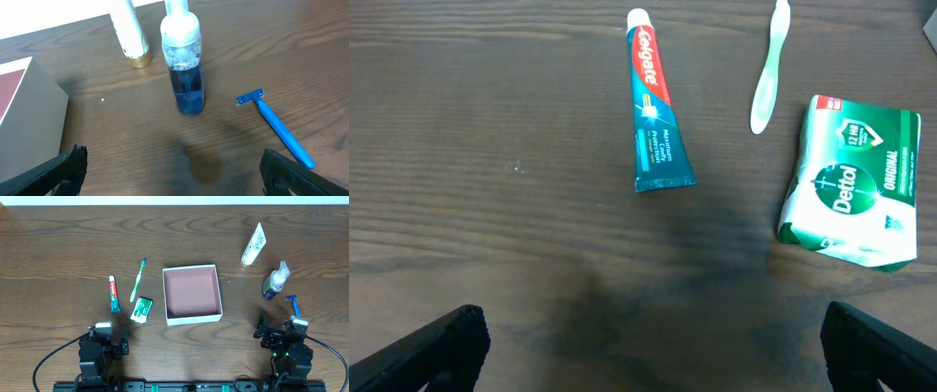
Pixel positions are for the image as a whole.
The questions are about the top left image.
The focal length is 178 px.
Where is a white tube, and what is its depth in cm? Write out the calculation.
Location: (130, 32)
Edges: (117, 37), (140, 29)
Span in pixels = sqrt((140 - 117)^2 + (37 - 29)^2) = 24 px
Physical span ≈ 4.2 cm
Depth = focal length * physical span / span in pixels = 178 * 4.2 / 24 = 31.2 cm
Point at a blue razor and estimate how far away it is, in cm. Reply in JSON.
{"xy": [279, 127], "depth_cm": 21.2}
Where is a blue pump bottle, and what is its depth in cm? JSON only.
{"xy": [185, 70], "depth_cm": 19.2}
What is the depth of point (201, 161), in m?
0.213
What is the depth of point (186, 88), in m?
0.213
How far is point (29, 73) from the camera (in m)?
0.239
